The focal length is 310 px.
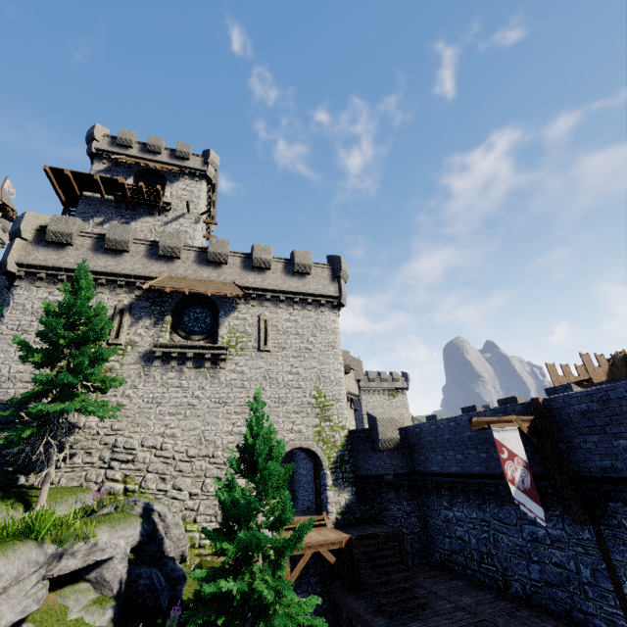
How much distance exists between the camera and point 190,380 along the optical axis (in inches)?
715

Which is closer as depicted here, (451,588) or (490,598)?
(490,598)

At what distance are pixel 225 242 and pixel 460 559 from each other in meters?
22.5

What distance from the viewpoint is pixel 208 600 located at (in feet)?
28.8

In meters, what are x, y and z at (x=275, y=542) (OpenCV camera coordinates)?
(-1.16, 7.03, 9.63)

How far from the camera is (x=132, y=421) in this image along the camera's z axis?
54.0 ft

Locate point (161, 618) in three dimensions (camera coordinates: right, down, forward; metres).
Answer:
(-4.67, 9.35, 9.61)

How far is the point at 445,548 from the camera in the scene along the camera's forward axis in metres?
16.3

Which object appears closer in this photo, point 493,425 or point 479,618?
point 493,425

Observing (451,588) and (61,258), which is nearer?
(451,588)

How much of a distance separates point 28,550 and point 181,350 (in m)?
11.0

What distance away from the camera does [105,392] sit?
15023 mm

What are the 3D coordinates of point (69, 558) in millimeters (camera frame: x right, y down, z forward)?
(-6780, 6807, 8695)

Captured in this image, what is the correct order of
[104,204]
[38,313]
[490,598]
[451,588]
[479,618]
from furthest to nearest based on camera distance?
[104,204], [38,313], [451,588], [490,598], [479,618]

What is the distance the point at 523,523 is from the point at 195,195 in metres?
33.3

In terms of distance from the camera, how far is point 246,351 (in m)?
19.9

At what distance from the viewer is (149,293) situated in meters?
19.6

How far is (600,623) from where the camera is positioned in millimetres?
9906

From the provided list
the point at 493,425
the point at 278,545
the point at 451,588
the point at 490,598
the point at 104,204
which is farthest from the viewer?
the point at 104,204

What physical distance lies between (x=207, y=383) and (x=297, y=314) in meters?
7.48

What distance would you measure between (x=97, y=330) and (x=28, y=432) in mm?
4439

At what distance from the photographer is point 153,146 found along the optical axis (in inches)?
1192

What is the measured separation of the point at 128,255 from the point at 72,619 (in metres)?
17.3
